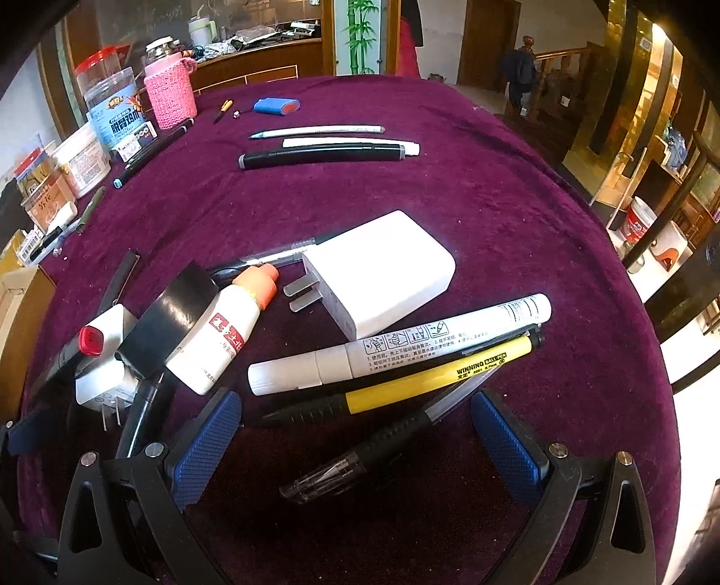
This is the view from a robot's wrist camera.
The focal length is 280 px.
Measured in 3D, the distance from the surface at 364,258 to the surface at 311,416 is 0.069 m.
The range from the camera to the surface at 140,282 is 0.147 m.
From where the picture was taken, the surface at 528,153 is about 0.226 m away.
